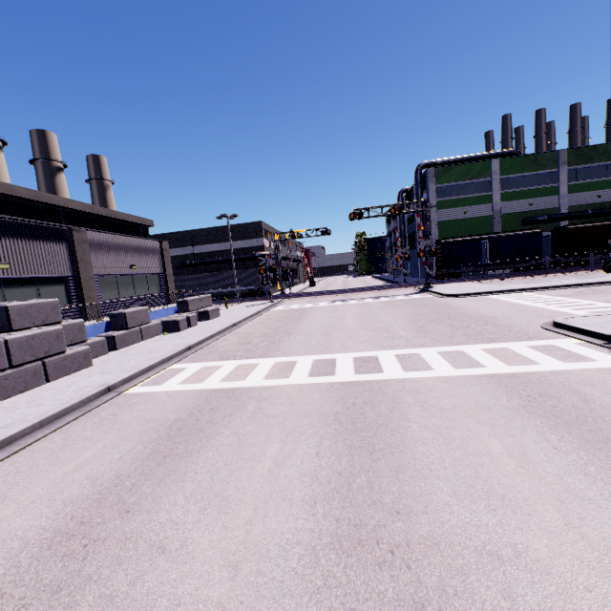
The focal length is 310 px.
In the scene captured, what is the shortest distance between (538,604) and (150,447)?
6146 mm

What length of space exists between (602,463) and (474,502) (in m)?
2.15

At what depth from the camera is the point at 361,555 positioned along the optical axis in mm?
3342

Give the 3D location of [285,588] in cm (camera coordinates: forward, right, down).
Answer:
(307, -20, 284)

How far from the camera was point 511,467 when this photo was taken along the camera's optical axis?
4.46m

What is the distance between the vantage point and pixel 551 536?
11.0 feet

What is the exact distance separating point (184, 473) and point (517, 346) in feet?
34.3

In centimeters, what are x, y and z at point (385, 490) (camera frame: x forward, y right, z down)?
(427, 111, 258)

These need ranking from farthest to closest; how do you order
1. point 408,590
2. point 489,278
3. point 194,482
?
point 489,278
point 194,482
point 408,590

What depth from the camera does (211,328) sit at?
742 inches

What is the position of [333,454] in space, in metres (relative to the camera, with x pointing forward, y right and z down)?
(5.20, 0.48, 2.54)

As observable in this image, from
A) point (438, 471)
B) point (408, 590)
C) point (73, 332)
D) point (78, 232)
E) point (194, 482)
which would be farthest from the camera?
point (78, 232)

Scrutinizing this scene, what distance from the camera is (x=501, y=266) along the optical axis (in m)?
36.6

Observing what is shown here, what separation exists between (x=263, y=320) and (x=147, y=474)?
56.0ft

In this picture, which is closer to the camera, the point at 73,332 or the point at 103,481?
the point at 103,481

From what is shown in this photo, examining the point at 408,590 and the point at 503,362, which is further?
the point at 503,362

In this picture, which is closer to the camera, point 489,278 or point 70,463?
point 70,463

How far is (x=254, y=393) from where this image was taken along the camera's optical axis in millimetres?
8297

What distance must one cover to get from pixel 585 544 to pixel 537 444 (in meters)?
1.92

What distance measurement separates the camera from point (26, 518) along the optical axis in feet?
14.5

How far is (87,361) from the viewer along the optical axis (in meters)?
12.1

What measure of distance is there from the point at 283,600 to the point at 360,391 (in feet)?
16.6

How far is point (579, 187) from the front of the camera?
128 ft
